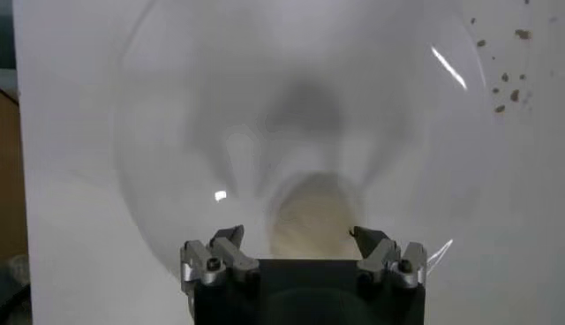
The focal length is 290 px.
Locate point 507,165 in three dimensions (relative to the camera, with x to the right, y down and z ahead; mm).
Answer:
(218, 2, 282)

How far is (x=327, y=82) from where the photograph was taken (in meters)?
0.256

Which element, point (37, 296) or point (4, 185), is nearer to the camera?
point (37, 296)

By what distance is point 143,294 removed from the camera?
0.879ft

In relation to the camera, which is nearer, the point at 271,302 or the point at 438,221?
the point at 271,302

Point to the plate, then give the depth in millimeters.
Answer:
[221,106], 250 millimeters

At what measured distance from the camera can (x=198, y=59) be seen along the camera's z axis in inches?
9.43

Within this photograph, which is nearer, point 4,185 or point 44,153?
point 44,153

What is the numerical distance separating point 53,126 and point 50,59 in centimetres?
5.6

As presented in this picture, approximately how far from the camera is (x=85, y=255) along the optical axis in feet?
0.854

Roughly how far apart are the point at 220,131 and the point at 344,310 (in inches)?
7.04

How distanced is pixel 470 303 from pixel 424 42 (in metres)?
0.263

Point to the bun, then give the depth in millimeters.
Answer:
[313,216], 267 millimeters

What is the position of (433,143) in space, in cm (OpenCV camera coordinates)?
(13.9, -1.9, 26.9)

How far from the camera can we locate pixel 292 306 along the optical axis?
0.415ft

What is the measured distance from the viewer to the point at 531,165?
28.4 centimetres

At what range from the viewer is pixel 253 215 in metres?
0.265

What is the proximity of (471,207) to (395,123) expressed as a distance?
0.381 feet

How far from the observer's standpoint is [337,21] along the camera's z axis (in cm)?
24.6
